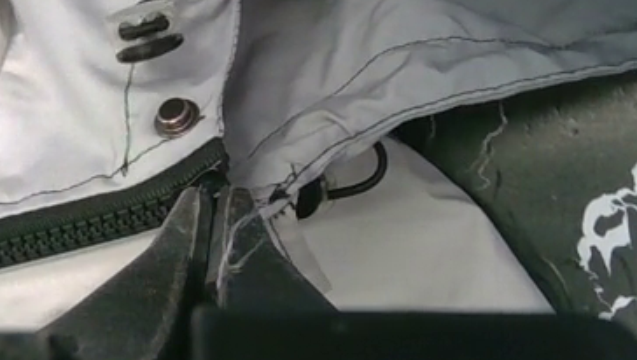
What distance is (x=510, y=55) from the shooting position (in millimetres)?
244

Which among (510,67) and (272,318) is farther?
(510,67)

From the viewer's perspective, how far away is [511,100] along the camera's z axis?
279 mm

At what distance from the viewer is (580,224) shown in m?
0.275

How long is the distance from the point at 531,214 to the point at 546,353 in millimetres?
254

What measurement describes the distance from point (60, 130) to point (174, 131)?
1.54 inches

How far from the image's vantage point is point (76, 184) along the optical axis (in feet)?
0.656

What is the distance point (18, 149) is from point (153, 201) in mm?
49

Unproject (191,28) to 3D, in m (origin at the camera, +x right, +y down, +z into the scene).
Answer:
(-0.033, -0.039, 0.193)

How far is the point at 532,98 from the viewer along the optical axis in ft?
0.909

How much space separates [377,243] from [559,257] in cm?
6.4

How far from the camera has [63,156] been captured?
203 millimetres

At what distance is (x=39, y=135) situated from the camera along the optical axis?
207 millimetres

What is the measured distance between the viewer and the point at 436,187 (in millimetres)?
282

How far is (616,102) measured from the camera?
26.9 cm

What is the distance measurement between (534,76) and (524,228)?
62 mm

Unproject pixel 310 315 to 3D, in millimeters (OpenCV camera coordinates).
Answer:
(0, 6, 36)

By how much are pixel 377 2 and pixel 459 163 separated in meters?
0.077

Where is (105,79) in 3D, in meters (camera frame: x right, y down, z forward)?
(-0.058, -0.027, 0.201)

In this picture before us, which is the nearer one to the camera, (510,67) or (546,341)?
(546,341)
